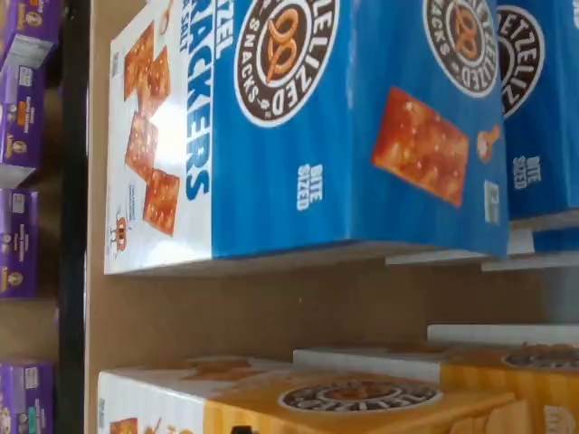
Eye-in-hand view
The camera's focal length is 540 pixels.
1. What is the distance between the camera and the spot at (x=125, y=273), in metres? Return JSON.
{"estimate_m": 0.30}
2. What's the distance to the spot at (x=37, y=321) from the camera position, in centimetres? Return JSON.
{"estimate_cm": 90}
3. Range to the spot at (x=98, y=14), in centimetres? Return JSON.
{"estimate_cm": 34}
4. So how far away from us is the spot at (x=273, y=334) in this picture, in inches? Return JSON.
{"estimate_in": 15}
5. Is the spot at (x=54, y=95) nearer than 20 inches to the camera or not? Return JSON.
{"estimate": false}
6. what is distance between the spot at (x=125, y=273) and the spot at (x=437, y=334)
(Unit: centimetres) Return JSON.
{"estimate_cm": 27}
